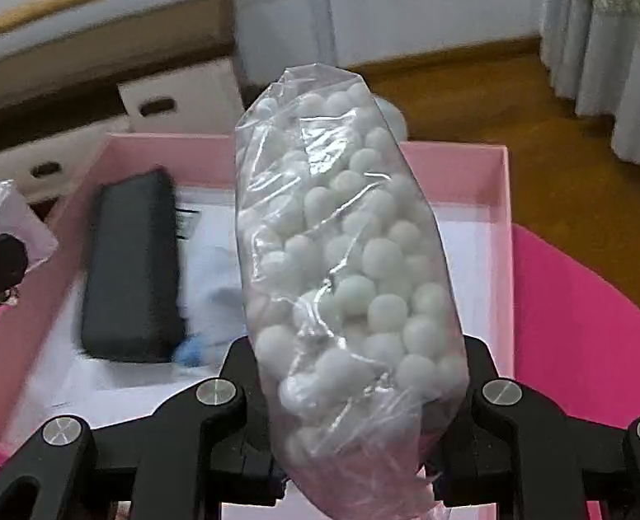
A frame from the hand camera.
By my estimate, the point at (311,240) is 8.2 centimetres from the camera.
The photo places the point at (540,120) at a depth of 142.6 centimetres.
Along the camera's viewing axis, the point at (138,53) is 117.5 centimetres out.
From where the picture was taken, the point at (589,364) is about 24.9 centimetres away.
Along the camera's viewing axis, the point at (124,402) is 27.8 centimetres out.
